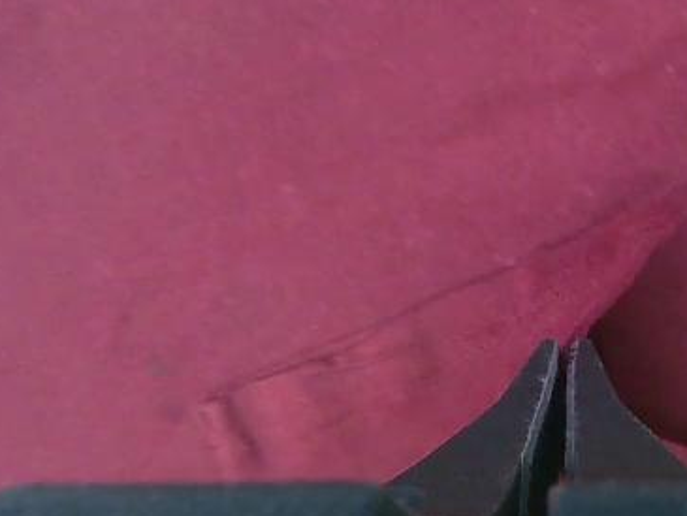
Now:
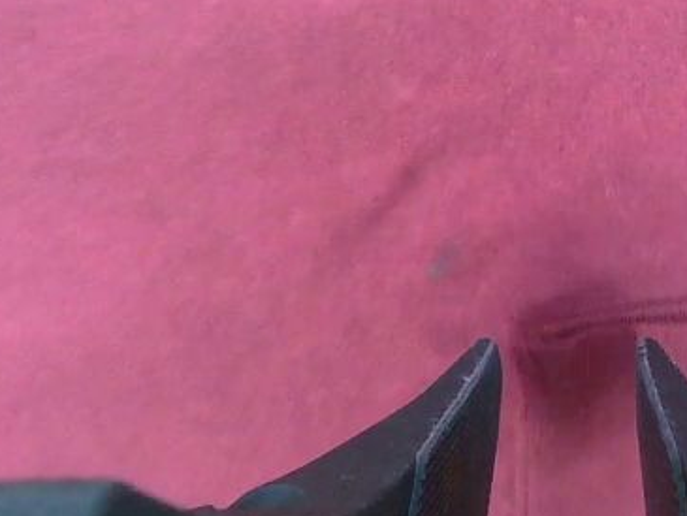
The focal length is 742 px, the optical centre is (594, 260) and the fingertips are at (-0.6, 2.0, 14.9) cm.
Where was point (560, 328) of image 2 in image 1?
[230, 390]
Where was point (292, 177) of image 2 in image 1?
[66, 334]
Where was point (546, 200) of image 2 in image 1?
[200, 317]
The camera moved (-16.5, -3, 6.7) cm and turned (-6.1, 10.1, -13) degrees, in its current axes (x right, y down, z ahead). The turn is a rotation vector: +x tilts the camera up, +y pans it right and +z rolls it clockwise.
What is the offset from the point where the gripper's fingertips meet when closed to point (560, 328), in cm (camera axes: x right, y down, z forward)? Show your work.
In image 1: (230, 390)
Lens distortion: small
With the camera's turn undone = (230, 390) rotated by (6.1, -10.1, 13) degrees = (41, 211)
Parallax in x = 41 − 560 = -519 px
Pixels from centre = 41 − 594 = -553 px
Depth = (focal length × move right − pixels from centre × move ahead) ÷ parallax = (742 × (-16.5) − (-553) × 6.7) ÷ (-519) = (-12243 − (-3705.1)) ÷ (-519) = -8537.9 ÷ (-519) = 16.5 cm
Right of the camera = (x − centre x) × depth ÷ focal length = (560 − 594) × 16.5 ÷ 742 = -0.8 cm
Down from the camera = (y − centre y) × depth ÷ focal length = (328 − 260) × 16.5 ÷ 742 = 1.5 cm
From the fingertips = (right, down, depth) − fingertips = (-0.8, 1.5, 16.5) − (-0.6, 2.0, 14.9) = (-0.2, -0.5, 1.6) cm
Between the fingers? maybe
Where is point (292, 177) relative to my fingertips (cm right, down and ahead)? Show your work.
In image 1: (66, 334)
Lens distortion: small
With the camera's turn undone = (66, 334) rotated by (6.1, -10.1, 13) degrees = (-158, 104)
Parallax in x = -158 − 292 = -450 px
Pixels from centre = -158 − 594 = -752 px
Depth = (focal length × move right − pixels from centre × move ahead) ÷ parallax = (742 × (-16.5) − (-752) × 6.7) ÷ (-450) = (-12243 − (-5038.4)) ÷ (-450) = -7204.6 ÷ (-450) = 16.0 cm
Right of the camera = (x − centre x) × depth ÷ focal length = (292 − 594) × 16.0 ÷ 742 = -6.5 cm
Down from the camera = (y − centre y) × depth ÷ focal length = (177 − 260) × 16.0 ÷ 742 = -1.8 cm
From the fingertips = (right, down, depth) − fingertips = (-6.5, -1.8, 16.0) − (-0.6, 2.0, 14.9) = (-5.9, -3.8, 1.1) cm
Between the fingers? no
